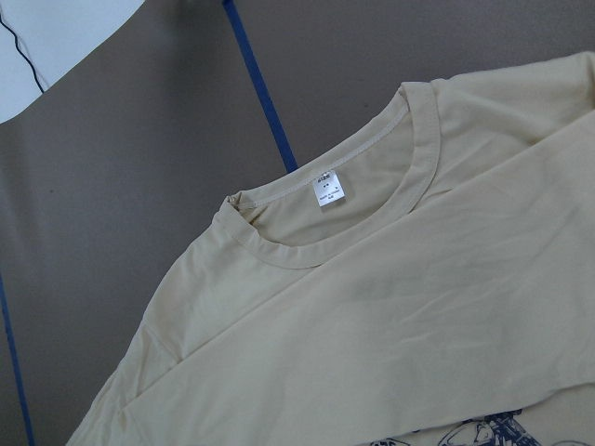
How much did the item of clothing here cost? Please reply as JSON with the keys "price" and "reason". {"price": null, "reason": "The photo doesn't show what it cost, so I can't tell."}
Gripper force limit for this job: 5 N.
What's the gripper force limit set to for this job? 5 N
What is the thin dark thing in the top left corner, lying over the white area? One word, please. Cable
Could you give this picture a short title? Folded Cream Top on Brown Surface
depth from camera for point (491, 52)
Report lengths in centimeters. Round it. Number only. 29
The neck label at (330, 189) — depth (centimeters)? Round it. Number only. 33
